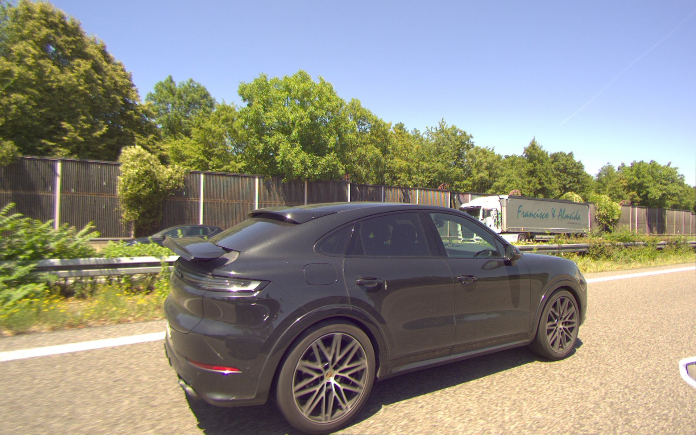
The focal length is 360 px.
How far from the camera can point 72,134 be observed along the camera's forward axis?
21642mm

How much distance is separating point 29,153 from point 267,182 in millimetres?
14657

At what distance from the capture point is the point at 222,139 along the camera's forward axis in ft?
92.8

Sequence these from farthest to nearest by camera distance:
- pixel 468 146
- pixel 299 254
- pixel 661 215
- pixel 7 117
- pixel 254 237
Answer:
pixel 661 215
pixel 468 146
pixel 7 117
pixel 254 237
pixel 299 254

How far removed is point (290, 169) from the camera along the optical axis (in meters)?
27.4

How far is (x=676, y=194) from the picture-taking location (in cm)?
7258

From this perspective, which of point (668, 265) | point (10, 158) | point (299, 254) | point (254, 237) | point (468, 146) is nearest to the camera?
point (299, 254)

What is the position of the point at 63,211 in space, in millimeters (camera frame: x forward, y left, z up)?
(21637, 17402, 473)

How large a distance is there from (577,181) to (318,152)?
1865 inches

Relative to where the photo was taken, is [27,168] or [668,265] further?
[27,168]

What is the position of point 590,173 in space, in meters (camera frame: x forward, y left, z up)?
(66.75, -44.83, 8.44)

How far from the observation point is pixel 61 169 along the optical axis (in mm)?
21617

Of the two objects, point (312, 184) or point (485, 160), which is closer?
point (312, 184)

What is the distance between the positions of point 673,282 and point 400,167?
27.4 meters

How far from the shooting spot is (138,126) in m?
29.0

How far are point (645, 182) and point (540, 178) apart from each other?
28670mm

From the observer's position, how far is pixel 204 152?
2925cm

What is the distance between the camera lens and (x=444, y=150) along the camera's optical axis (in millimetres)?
40099

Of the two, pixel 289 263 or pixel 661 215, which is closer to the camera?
pixel 289 263

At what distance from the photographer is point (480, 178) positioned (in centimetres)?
4692

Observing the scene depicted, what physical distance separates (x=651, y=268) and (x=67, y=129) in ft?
101

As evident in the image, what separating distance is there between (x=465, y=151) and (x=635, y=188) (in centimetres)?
4032

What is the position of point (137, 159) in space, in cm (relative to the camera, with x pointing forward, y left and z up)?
(2313, 1381, 376)
